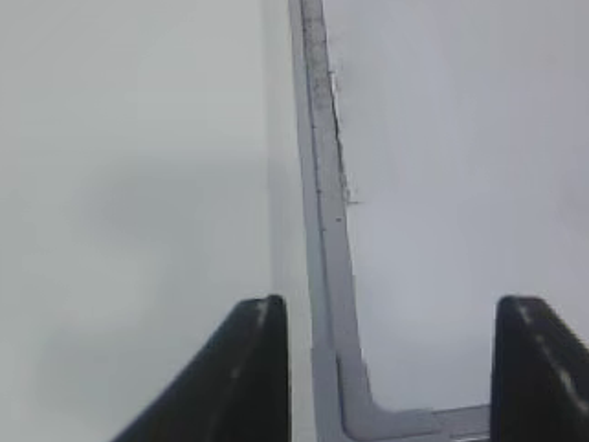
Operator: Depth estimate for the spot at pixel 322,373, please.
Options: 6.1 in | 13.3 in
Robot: 13.3 in
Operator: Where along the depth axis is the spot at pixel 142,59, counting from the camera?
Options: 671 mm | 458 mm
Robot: 458 mm
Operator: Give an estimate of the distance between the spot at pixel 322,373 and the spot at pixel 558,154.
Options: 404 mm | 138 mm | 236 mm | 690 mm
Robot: 138 mm
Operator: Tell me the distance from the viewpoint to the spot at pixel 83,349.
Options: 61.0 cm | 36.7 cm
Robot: 36.7 cm
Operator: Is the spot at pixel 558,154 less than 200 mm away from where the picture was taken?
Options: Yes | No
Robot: No
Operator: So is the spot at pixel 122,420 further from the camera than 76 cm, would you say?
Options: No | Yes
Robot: No
